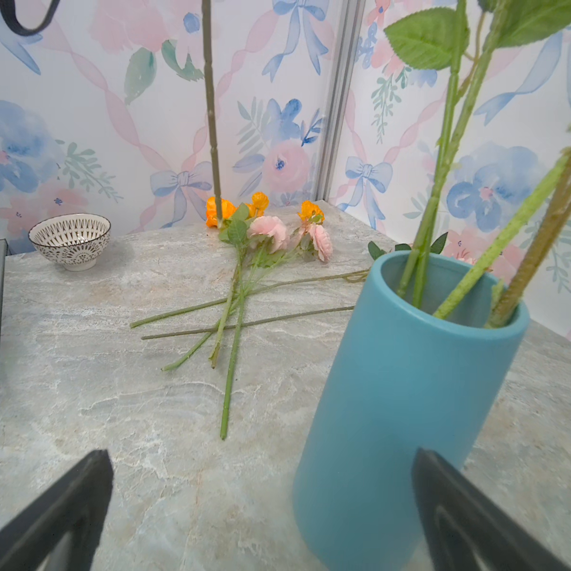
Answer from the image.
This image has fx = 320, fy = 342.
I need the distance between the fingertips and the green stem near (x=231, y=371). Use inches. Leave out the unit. 11
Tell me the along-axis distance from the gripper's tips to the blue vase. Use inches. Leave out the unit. 2
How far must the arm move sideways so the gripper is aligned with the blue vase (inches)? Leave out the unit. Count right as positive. +3
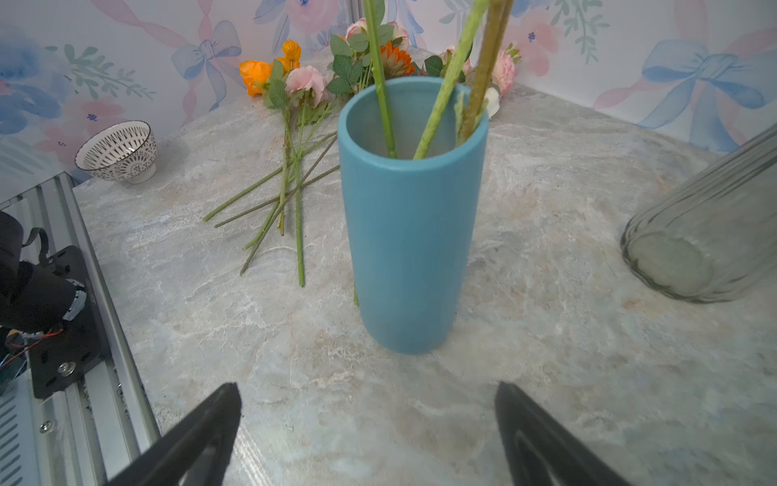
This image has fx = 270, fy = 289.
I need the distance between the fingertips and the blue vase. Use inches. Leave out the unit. 3
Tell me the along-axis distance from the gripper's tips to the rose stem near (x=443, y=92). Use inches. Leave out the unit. 4
